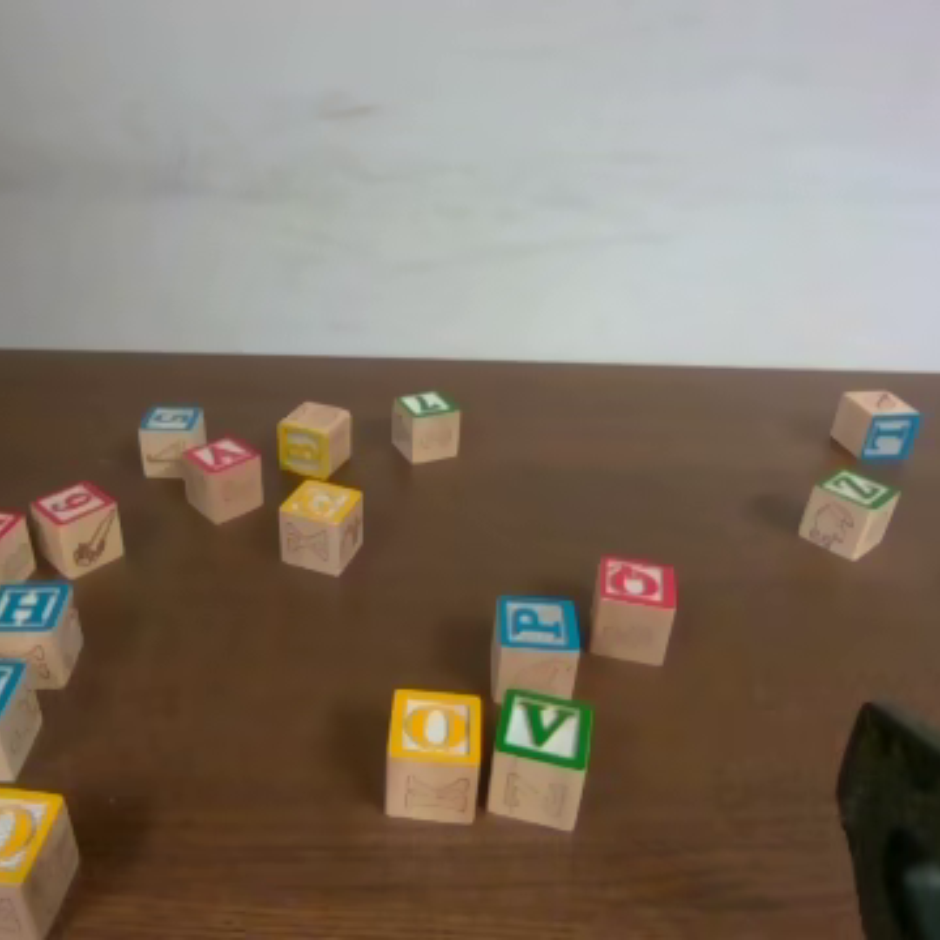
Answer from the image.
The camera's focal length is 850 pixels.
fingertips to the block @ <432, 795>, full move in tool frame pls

0.8 in right, 5.7 in down, 5.2 in forward

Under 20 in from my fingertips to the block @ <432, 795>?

yes

